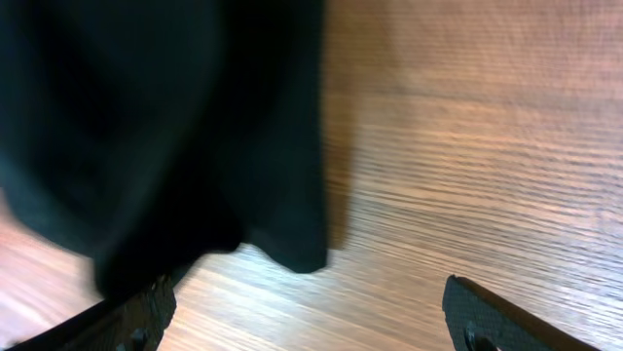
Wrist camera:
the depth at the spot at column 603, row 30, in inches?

4.1 in

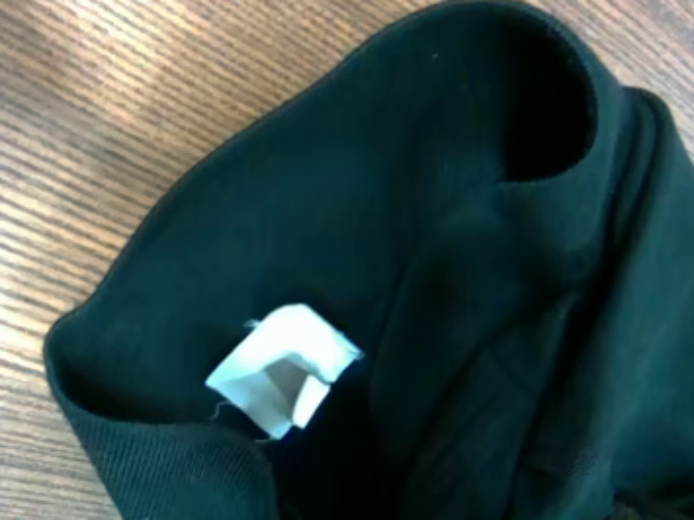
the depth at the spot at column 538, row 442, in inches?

6.0 in

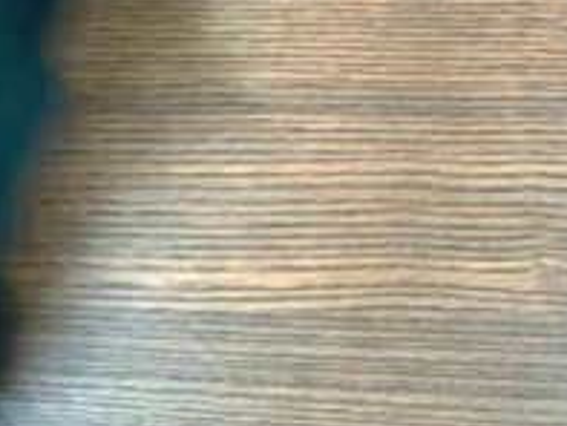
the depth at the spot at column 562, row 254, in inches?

9.4 in

